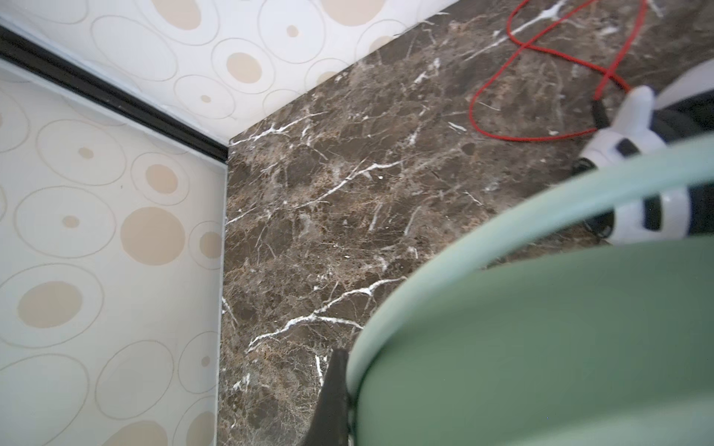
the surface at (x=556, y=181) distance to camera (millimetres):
267
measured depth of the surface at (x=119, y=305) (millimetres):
404
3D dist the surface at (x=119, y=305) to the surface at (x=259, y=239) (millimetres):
234
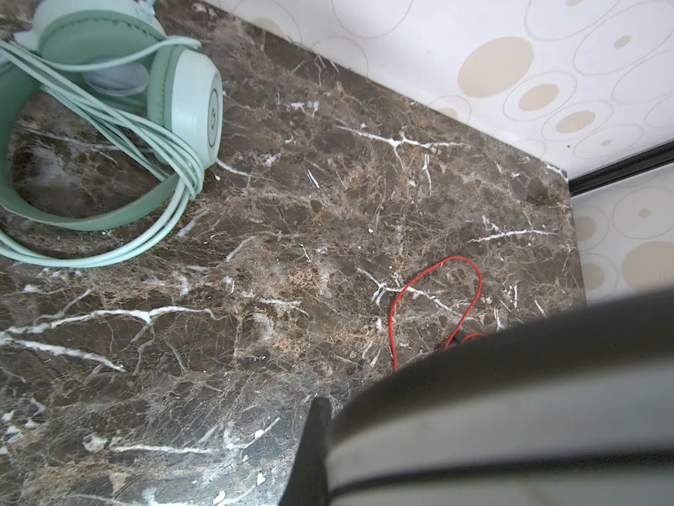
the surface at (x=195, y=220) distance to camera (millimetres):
309
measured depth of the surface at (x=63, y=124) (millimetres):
275
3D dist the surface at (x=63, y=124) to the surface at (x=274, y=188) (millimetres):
207
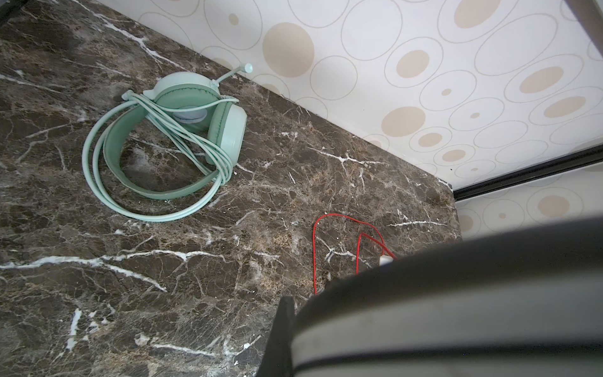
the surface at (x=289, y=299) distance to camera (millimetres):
93
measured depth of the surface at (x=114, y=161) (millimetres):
282
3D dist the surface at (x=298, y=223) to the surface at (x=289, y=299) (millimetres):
338
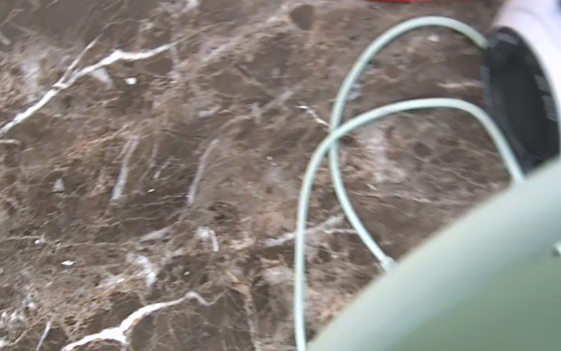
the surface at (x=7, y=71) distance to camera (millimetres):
320
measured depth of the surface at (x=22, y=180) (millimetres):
302
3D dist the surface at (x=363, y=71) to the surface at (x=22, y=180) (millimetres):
242
